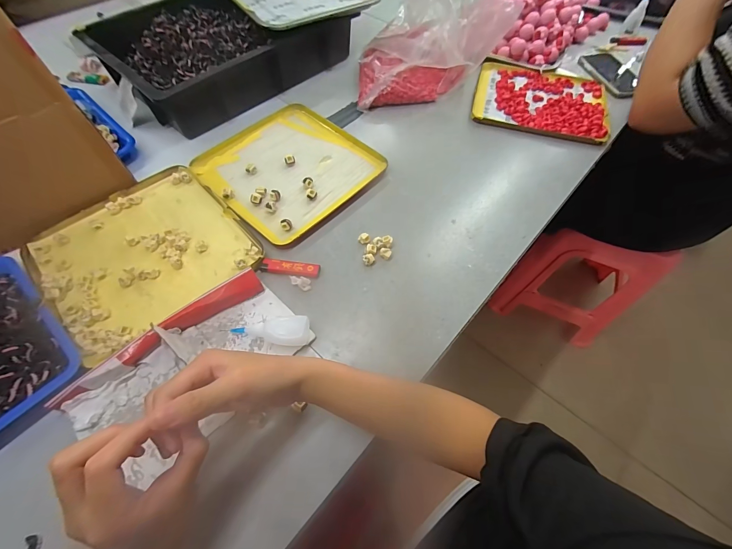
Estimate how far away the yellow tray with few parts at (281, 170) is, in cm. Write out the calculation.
Opposite edges: (234, 212), (339, 127)
Physical span ≈ 22.5 cm
Span in the image = √((339 - 234)² + (212 - 127)²) = 135 px
Focal length ≈ 320 px
Depth = focal length · physical span / span in the image = 320 · 22.5 / 135 = 53.3 cm
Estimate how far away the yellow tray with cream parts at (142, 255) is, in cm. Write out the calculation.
Opposite edges: (53, 311), (224, 203)
Physical span ≈ 27.8 cm
Span in the image = √((224 - 53)² + (311 - 203)²) = 202 px
Depth = focal length · physical span / span in the image = 320 · 27.8 / 202 = 44.0 cm
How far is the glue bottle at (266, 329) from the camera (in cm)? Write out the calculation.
Opposite edges: (228, 330), (311, 331)
Physical span ≈ 9.8 cm
Span in the image = √((311 - 228)² + (331 - 330)²) = 83 px
Depth = focal length · physical span / span in the image = 320 · 9.8 / 83 = 37.8 cm
